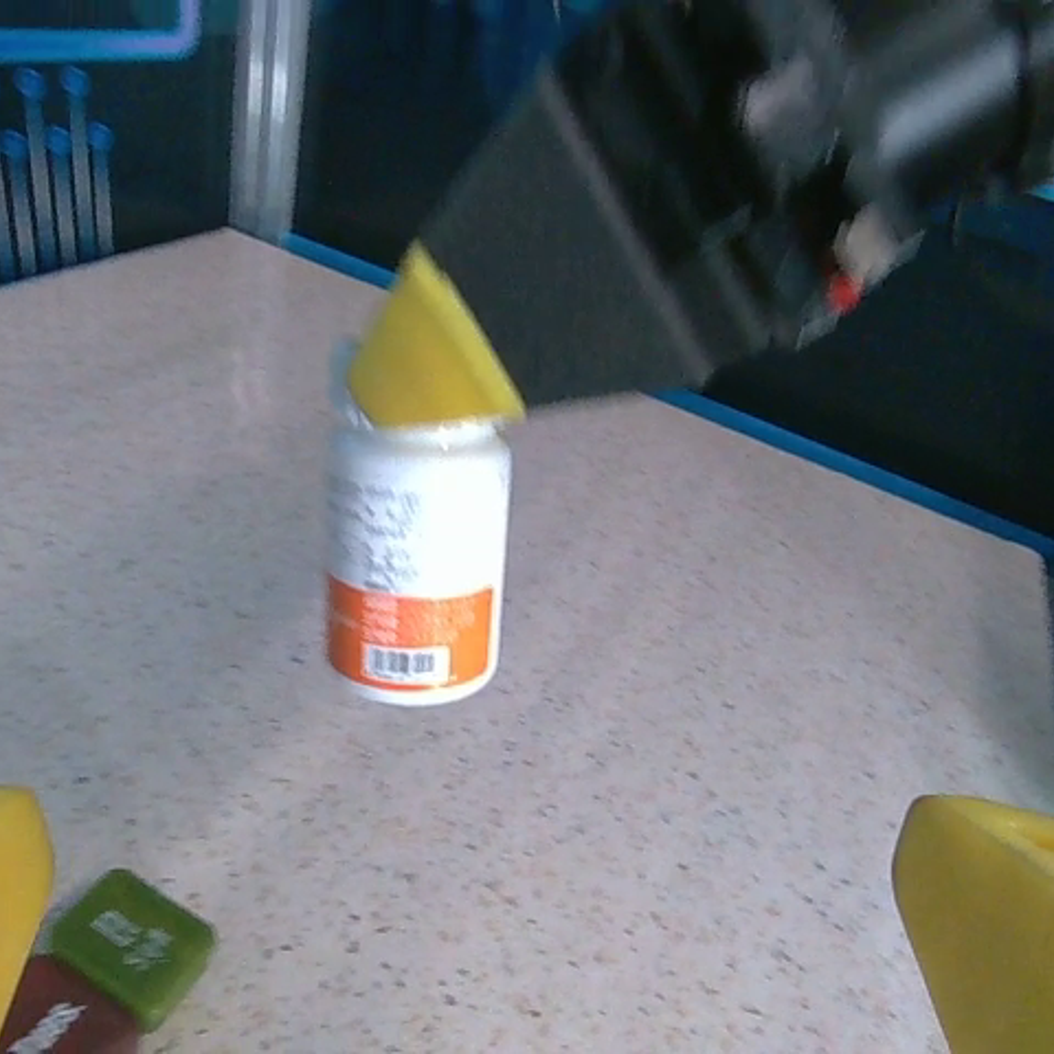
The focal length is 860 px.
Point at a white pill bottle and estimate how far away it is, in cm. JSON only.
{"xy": [420, 495], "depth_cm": 18.5}
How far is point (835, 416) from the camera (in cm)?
64.7
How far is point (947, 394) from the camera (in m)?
0.60
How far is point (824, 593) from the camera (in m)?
0.48
